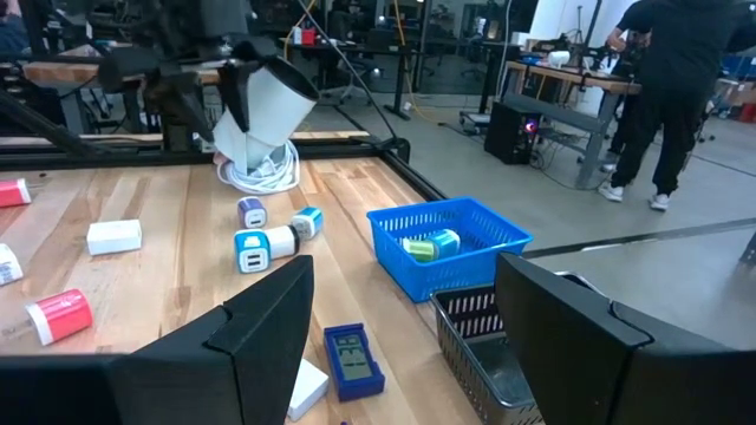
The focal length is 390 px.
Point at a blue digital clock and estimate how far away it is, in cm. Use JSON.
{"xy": [358, 377], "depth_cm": 29.4}
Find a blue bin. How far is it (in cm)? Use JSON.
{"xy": [489, 235], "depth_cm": 46.3}
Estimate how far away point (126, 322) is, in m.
0.336
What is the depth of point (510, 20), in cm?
394.1
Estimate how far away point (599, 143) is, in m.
3.199
